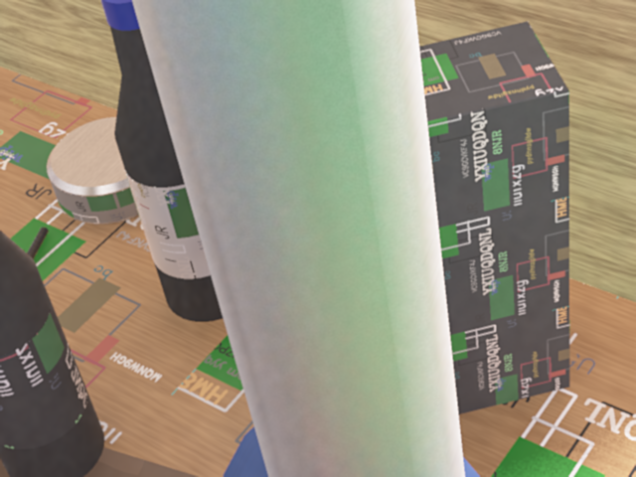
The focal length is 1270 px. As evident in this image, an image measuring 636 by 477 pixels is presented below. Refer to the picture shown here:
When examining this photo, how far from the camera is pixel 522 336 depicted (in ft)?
2.275

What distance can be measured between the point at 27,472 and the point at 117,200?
0.742 feet

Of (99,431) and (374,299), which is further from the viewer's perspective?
(99,431)

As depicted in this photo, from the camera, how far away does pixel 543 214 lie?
63.5 centimetres

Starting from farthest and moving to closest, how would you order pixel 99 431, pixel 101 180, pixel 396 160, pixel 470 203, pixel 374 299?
pixel 101 180 → pixel 99 431 → pixel 470 203 → pixel 374 299 → pixel 396 160

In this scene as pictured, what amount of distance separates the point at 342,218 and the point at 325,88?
47mm

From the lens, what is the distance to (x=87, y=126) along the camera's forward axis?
0.920 m

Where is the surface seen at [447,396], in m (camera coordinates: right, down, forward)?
(0.048, 0.058, 0.465)

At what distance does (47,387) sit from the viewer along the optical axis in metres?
0.676

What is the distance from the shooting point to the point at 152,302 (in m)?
0.829

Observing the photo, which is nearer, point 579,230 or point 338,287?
point 338,287

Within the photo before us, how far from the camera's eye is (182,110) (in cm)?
35.7

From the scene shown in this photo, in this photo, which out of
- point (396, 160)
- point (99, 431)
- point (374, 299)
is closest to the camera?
point (396, 160)

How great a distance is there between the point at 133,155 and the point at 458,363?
21.7cm

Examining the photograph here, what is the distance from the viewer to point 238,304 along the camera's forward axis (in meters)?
0.409

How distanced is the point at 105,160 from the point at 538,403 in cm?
35.2

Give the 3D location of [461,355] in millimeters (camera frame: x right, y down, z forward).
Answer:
(79, 64, 694)

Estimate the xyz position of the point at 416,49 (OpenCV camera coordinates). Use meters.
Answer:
(0.029, -0.055, 0.368)

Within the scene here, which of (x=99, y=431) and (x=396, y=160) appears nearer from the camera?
(x=396, y=160)

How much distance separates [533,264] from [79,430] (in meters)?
0.269

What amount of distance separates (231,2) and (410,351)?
15.3 centimetres

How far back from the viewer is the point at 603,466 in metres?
0.690

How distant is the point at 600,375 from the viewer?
0.736 m
